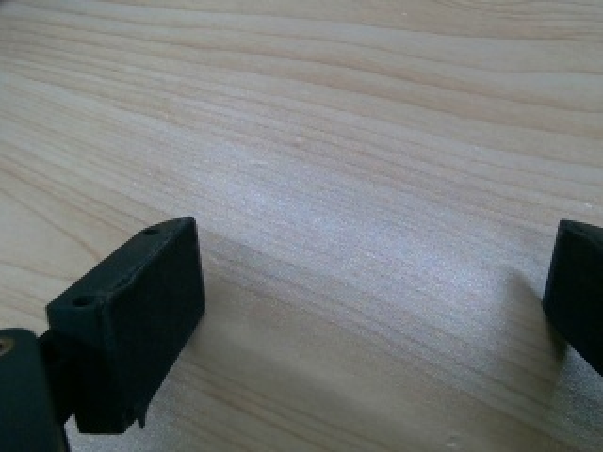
Input: Guess how far pixel x=571, y=292 is from the lens. Write numbers in words.
Output: Seventy-eight millimetres
Input: How far is pixel x=424, y=285 from pixel x=97, y=411? Write numbers in words.
Output: Seventy-five millimetres
Input: From where the camera sits, does pixel x=100, y=194 lie nearer than pixel x=97, y=411?
Output: No
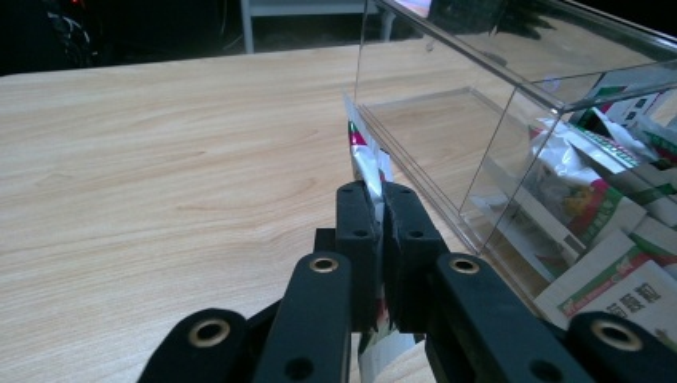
Input: Guess how far pixel x=404, y=254 is from the lens. Write numbers in words.
Output: Seventy-eight millimetres
Input: How far is pixel x=508, y=267 from pixel x=186, y=21? Write numbers in words.
Output: One thousand five hundred forty-eight millimetres
Input: From where the camera sits, does pixel x=612, y=34 lie nearer than pixel x=186, y=21?
Output: Yes
